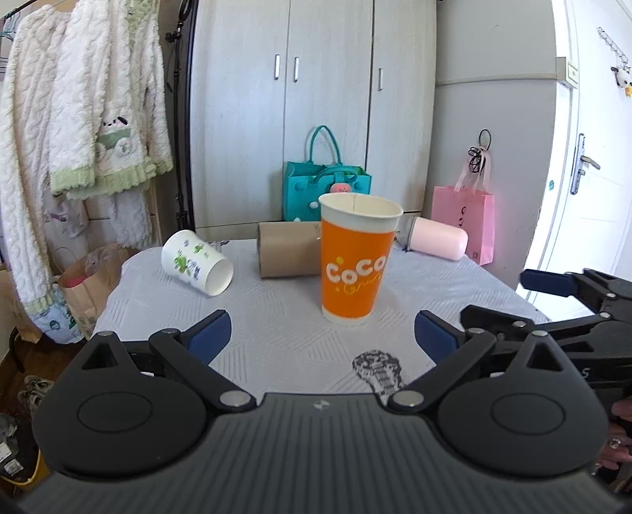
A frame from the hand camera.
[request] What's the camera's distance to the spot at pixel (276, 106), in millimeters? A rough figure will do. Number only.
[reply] 985
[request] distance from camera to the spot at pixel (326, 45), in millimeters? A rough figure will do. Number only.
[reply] 940
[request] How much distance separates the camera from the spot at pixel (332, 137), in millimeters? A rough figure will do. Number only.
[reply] 1048
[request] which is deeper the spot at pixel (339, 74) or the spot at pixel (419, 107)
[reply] spot at pixel (419, 107)
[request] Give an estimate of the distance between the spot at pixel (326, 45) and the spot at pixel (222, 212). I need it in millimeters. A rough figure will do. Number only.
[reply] 761
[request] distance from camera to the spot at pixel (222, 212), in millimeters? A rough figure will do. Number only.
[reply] 1071
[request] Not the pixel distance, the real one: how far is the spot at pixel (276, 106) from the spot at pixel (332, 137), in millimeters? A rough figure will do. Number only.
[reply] 238
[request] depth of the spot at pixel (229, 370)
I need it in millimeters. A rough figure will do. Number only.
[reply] 248
